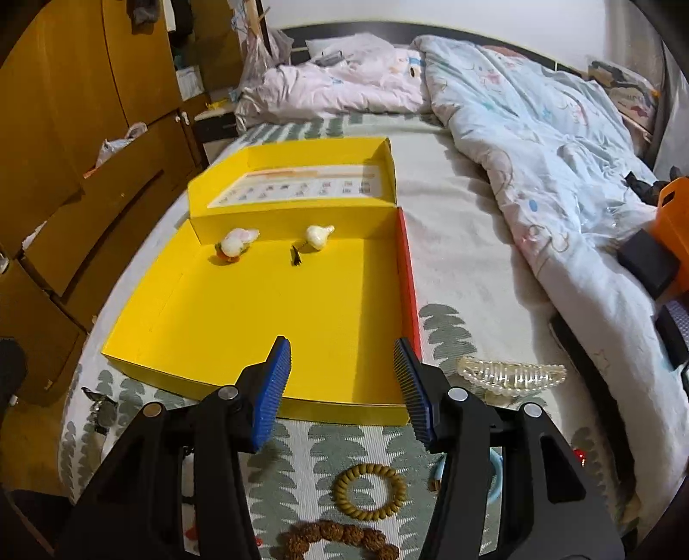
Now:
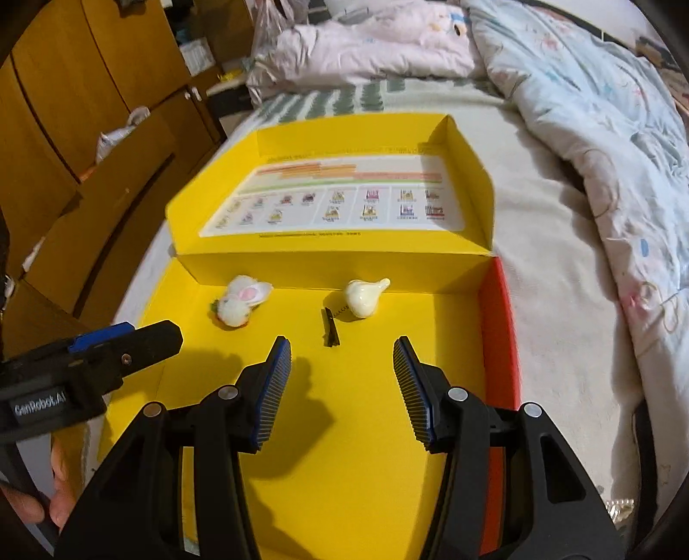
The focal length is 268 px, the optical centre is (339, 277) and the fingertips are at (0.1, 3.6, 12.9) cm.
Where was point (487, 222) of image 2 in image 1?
[394, 189]
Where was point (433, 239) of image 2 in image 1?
[361, 201]
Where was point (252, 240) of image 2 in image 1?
[247, 206]
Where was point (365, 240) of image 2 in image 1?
[320, 202]
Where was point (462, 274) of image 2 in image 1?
[381, 223]
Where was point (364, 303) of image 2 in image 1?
[317, 236]
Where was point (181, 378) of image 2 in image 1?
[185, 299]
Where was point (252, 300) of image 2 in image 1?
[245, 239]
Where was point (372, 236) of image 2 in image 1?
[324, 201]
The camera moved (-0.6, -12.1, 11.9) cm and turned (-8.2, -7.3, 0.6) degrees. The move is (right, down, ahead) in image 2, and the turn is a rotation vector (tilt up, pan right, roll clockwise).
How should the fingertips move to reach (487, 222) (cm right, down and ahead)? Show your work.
In image 1: (394, 189)
Lens distortion: large, but it has little effect on this depth
Without the rotation = (394, 189) rotated by (8.2, 7.3, -0.6) degrees = (434, 139)
Shift in y = 139 - 222 = -83 px
Pixels from centre = 139 - 277 = -138 px
Depth = (focal length · move down - pixels from centre · move ahead) / shift = (268 · (-12.1) - (-138) · 11.9) / (-83) = (-3242.8 - (-1642.2)) / (-83) = -1600.6 / (-83) = 19.3 cm
Right of the camera ≈ 12.1 cm
Down from the camera ≈ -4.5 cm
Offset = (right, down, depth) - fingertips = (12.1, -4.5, 19.3) - (0.1, 3.6, 12.9) = (12.0, -8.1, 6.4) cm
If I closed now, would that point be between the fingertips? no
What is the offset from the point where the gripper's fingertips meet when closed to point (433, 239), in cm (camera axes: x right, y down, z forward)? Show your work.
In image 1: (361, 201)
Lens distortion: small
Without the rotation = (361, 201) rotated by (8.2, 7.3, -0.6) degrees = (397, 155)
Shift in y = 155 - 239 = -84 px
Pixels from centre = 155 - 277 = -122 px
Depth = (focal length · move down - pixels from centre · move ahead) / shift = (268 · (-12.1) - (-122) · 11.9) / (-84) = (-3242.8 - (-1451.8)) / (-84) = -1791 / (-84) = 21.3 cm
Right of the camera ≈ 7.8 cm
Down from the camera ≈ -3.1 cm
Offset = (right, down, depth) - fingertips = (7.8, -3.1, 21.3) - (0.1, 3.6, 12.9) = (7.7, -6.7, 8.4) cm
If I closed now, would that point be between the fingertips? no
